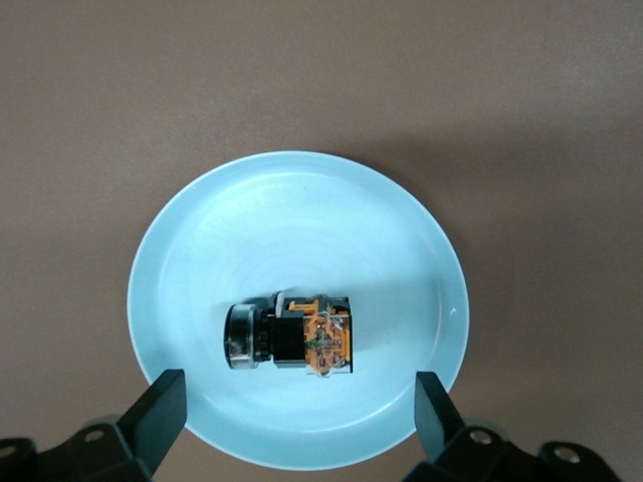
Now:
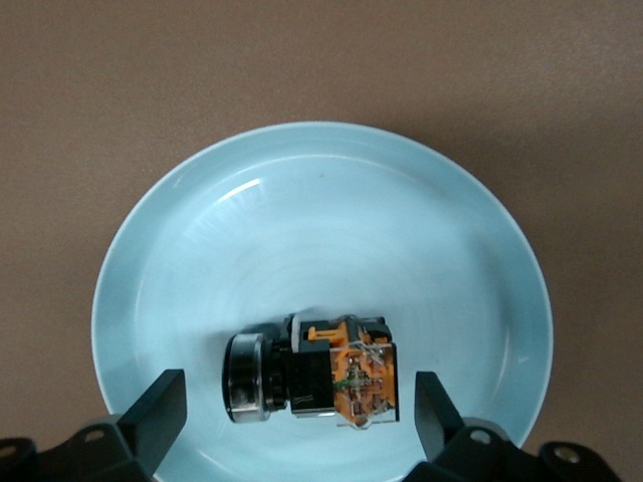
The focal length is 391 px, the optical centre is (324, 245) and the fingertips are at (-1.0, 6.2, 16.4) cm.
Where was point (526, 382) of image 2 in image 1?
[451, 348]
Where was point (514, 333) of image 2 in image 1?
[444, 313]
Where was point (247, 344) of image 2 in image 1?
[243, 312]
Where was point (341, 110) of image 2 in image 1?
[321, 139]
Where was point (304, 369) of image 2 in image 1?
[284, 330]
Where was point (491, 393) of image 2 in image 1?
[428, 357]
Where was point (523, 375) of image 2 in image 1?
[450, 343]
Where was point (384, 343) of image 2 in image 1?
[344, 315]
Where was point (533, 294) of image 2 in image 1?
[456, 284]
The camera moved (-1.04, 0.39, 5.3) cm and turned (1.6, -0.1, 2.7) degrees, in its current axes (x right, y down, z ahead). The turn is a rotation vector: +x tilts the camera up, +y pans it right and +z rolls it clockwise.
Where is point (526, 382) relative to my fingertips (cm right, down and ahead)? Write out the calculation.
In image 1: (451, 348)
Lens distortion: small
With the camera's turn undone = (451, 348) rotated by (-1.6, 0.1, -2.7) degrees = (458, 354)
Shift in x = 458 - 526 = -68 px
Pixels from centre = 458 - 324 = 134 px
Depth = (focal length * move right - pixels from centre * move ahead) / shift = (391 * (-1.04) - 134 * 5.3) / (-68) = (-406.64 - 710.2) / (-68) = -1116.84 / (-68) = 16.4 cm
Right of the camera = (x - centre x) * depth / focal length = (526 - 324) * 16.4 / 391 = 8.5 cm
Down from the camera = (y - centre y) * depth / focal length = (382 - 245) * 16.4 / 391 = 5.7 cm
From the fingertips = (right, down, depth) - fingertips = (8.5, 5.7, 16.4) - (-1.0, 6.2, 16.4) = (9.5, -0.5, 0.0) cm
Between the fingers? no
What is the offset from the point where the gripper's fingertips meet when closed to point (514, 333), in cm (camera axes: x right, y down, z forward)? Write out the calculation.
In image 1: (444, 313)
Lens distortion: small
With the camera's turn undone = (444, 313) rotated by (-1.6, 0.1, -2.7) degrees = (449, 319)
Shift in x = 449 - 514 = -65 px
Pixels from centre = 449 - 324 = 125 px
Depth = (focal length * move right - pixels from centre * move ahead) / shift = (391 * (-1.04) - 125 * 5.3) / (-65) = (-406.64 - 662.5) / (-65) = -1069.14 / (-65) = 16.4 cm
Right of the camera = (x - centre x) * depth / focal length = (514 - 324) * 16.4 / 391 = 8.0 cm
Down from the camera = (y - centre y) * depth / focal length = (333 - 245) * 16.4 / 391 = 3.7 cm
From the fingertips = (right, down, depth) - fingertips = (8.0, 3.7, 16.4) - (-1.0, 6.2, 16.4) = (9.0, -2.5, 0.0) cm
Between the fingers? no
